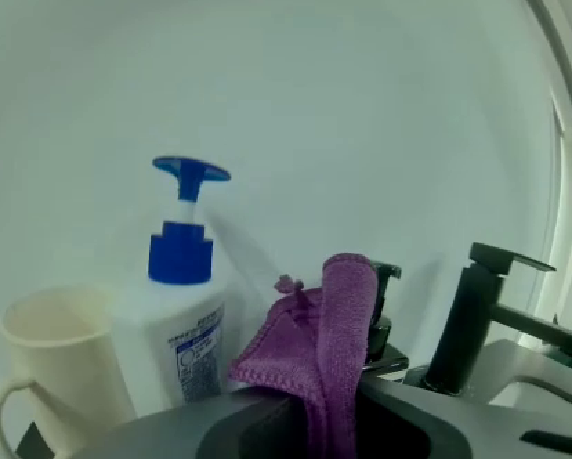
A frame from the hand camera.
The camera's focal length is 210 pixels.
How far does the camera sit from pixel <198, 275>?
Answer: 9.5 cm.
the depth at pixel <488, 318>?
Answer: 14.3 cm.
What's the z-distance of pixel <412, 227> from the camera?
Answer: 19.9 cm.
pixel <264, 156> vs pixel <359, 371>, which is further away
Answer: Pixel <264, 156>.
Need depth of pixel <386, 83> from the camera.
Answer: 18.0 cm.
